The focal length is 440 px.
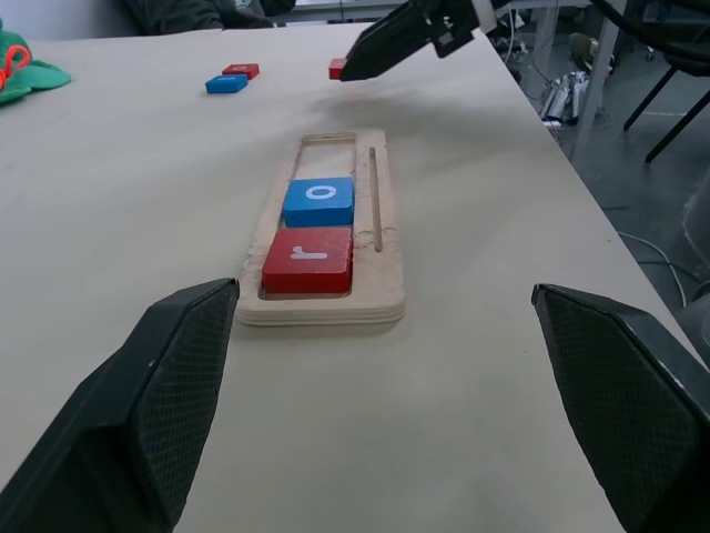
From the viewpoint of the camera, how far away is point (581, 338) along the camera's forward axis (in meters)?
0.08

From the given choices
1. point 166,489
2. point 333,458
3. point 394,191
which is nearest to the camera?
point 166,489

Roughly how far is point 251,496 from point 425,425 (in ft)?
0.16

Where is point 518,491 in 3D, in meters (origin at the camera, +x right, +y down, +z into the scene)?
(0.039, 0.052, 0.103)

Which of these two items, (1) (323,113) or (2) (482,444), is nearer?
(2) (482,444)

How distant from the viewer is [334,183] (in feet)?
0.69

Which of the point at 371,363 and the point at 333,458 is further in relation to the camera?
the point at 371,363

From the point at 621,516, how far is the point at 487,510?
3.6cm

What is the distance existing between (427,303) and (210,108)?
28.2cm

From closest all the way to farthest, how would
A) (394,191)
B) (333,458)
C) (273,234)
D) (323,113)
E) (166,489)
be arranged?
1. (166,489)
2. (333,458)
3. (273,234)
4. (394,191)
5. (323,113)

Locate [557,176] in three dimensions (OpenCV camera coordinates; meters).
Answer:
(0.110, -0.052, 0.234)

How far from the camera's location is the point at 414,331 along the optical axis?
148mm

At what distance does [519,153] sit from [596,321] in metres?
0.20

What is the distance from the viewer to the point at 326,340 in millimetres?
147

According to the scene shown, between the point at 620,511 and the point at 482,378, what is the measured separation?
6.2 centimetres

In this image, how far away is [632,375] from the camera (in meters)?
0.07

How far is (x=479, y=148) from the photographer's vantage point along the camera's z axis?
263 millimetres

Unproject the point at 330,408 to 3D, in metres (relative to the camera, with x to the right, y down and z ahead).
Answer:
(-0.007, 0.039, 0.125)

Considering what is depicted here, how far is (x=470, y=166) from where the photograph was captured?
0.25 metres

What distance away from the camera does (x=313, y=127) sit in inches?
11.83

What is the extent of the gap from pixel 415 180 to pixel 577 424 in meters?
0.17

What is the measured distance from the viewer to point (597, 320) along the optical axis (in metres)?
0.08

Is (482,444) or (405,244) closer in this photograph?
(482,444)
